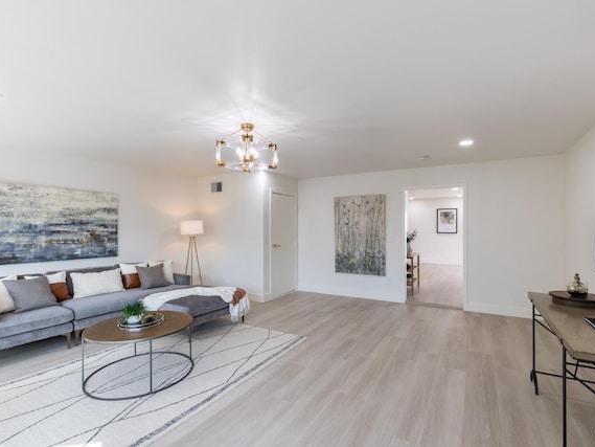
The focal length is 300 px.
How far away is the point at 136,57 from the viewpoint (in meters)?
1.86

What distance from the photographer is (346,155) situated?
14.4 ft

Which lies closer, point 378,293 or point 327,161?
point 327,161

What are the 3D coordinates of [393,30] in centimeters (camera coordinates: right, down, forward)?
(51, -102, 160)

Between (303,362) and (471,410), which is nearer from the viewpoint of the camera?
(471,410)

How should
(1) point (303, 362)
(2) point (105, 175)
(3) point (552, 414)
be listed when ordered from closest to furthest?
(3) point (552, 414) < (1) point (303, 362) < (2) point (105, 175)

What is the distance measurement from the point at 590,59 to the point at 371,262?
13.9 ft

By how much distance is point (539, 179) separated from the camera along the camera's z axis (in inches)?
174

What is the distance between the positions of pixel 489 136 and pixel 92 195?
5414 millimetres

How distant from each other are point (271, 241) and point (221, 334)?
220 cm

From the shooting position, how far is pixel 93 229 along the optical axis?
457 centimetres

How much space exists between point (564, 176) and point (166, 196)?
6.34 m

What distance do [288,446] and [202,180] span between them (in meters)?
5.25

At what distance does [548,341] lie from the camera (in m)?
3.55

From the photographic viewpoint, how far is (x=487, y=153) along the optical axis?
4225 mm

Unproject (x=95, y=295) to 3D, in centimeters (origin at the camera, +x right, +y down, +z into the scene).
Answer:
(-263, 94, 395)

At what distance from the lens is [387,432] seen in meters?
2.01

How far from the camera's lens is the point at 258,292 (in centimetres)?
555

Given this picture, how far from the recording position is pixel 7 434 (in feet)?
6.49

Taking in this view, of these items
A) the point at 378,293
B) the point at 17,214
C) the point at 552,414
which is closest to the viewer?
the point at 552,414

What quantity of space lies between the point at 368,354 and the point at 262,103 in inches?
107

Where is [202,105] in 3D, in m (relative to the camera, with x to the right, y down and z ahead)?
(-0.80, -0.99, 2.55)

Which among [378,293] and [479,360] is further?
[378,293]
